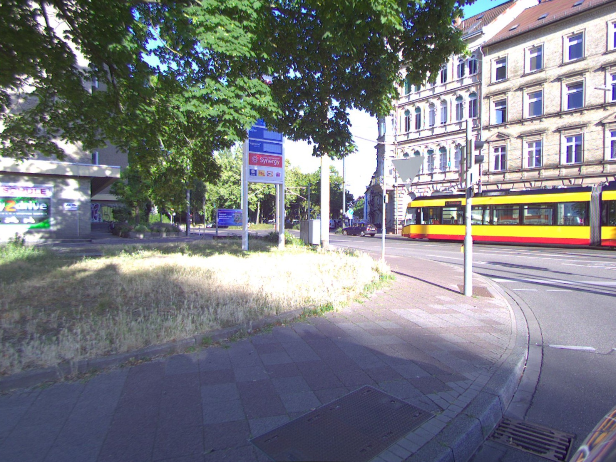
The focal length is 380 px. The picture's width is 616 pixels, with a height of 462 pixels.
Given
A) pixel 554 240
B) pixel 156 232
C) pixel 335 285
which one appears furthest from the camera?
pixel 156 232

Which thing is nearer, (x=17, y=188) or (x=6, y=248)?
(x=6, y=248)

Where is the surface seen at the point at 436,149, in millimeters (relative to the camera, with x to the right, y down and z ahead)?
(12094, -7338, 35877)

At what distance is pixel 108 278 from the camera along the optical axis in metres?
7.08

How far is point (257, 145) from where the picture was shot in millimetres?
14868

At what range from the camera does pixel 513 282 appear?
9.62m

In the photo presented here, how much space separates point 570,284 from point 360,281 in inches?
209

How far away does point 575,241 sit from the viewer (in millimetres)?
20578

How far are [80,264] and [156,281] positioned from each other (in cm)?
370

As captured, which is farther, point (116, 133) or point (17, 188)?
point (17, 188)

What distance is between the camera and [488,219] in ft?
79.8

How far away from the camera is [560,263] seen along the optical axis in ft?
43.0

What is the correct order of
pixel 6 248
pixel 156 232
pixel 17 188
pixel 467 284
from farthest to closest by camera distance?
pixel 156 232 > pixel 17 188 > pixel 6 248 > pixel 467 284

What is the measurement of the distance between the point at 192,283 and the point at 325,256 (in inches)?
205

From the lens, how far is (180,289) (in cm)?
637

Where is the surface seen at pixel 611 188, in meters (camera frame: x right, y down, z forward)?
(15.48, -2.07, 19.39)

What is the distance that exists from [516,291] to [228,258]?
7409mm

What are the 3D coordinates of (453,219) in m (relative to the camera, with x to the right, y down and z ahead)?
(10.01, -0.77, 26.23)

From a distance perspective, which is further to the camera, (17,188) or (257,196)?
(257,196)

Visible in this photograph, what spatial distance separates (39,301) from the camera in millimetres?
5227

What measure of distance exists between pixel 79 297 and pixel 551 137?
32.3 meters

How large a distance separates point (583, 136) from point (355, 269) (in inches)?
1075

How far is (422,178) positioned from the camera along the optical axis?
1459 inches
